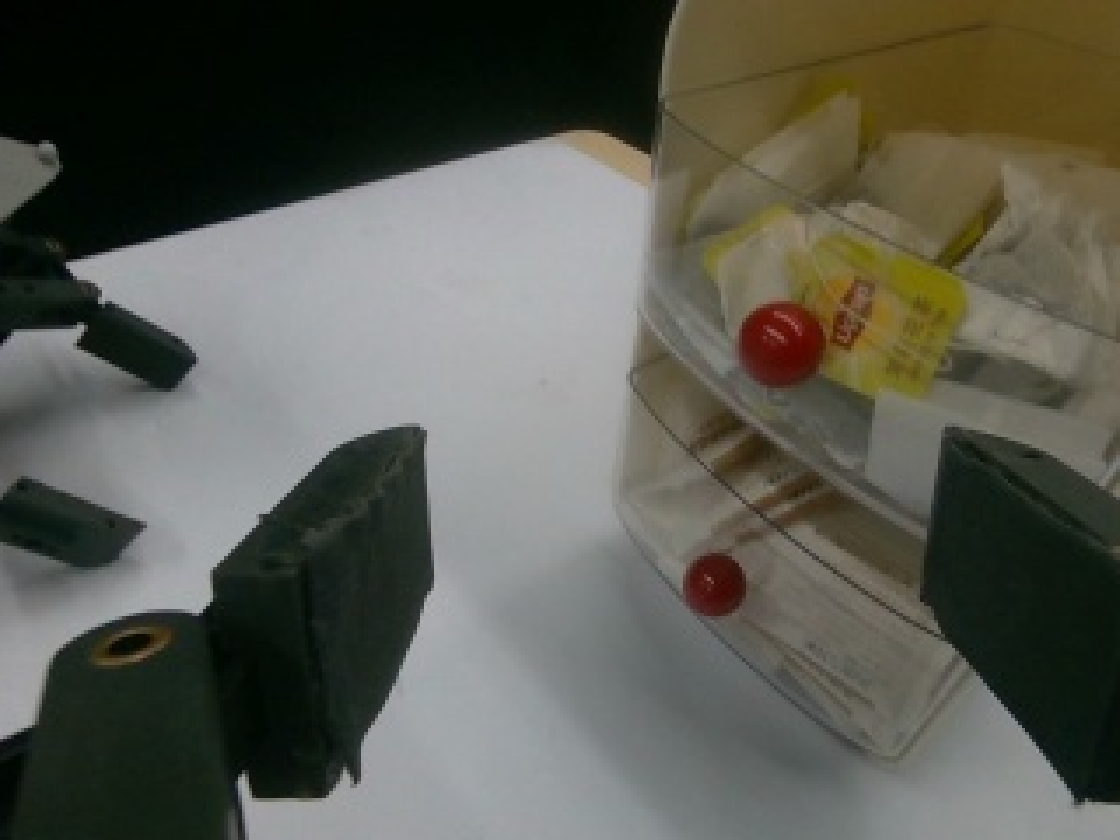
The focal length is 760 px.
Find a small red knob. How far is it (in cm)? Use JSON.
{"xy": [715, 586], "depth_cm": 20.4}
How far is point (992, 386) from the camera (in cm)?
14.1
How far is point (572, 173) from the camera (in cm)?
52.0
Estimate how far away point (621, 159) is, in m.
0.547
